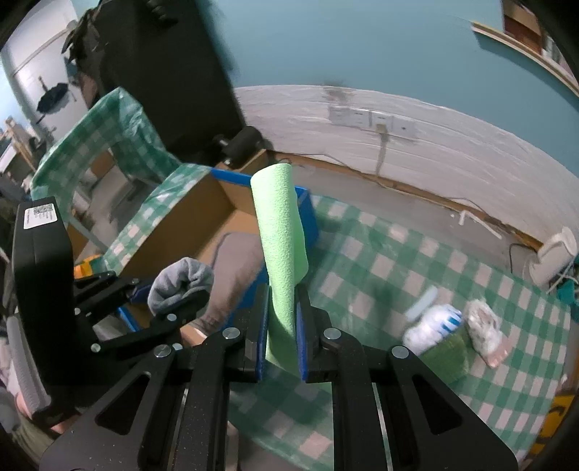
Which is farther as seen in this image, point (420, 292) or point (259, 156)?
point (259, 156)

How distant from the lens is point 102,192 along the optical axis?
1.730 metres

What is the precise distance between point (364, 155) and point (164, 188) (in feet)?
2.506

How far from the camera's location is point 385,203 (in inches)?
32.94

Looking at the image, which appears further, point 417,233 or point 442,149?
point 442,149

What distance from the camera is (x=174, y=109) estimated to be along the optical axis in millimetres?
739

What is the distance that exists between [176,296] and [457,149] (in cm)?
86.7

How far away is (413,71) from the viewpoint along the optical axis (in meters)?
0.449

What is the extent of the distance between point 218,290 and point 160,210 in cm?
37.1

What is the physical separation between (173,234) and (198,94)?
2.452 ft

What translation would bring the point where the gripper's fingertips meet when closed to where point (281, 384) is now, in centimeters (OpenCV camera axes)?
(0.1, 16.4, 12.3)

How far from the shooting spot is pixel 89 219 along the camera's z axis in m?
1.503

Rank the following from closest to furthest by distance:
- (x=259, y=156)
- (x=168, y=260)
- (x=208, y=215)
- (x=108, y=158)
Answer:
1. (x=168, y=260)
2. (x=208, y=215)
3. (x=259, y=156)
4. (x=108, y=158)

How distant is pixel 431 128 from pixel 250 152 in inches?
31.55

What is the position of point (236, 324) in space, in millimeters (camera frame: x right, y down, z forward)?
(-18, 37, 86)

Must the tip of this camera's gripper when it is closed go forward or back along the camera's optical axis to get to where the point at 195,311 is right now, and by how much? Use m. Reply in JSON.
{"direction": "forward", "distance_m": 0.040}

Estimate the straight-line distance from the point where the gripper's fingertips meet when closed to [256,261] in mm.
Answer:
226

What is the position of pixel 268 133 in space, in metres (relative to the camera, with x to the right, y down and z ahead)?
(-0.057, -0.516, 1.059)

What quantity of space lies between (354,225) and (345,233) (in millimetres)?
21

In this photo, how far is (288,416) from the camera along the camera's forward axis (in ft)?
0.737

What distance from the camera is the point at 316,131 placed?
89.1 centimetres

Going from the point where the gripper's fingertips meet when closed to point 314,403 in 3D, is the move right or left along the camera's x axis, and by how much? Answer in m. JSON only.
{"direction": "right", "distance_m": 0.045}

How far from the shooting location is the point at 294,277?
10.8cm

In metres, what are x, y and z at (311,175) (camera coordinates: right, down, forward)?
(0.151, -0.282, 1.026)

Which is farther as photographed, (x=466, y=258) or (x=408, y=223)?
(x=408, y=223)

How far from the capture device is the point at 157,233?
357 mm

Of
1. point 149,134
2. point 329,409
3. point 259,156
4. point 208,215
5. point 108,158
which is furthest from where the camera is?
point 108,158
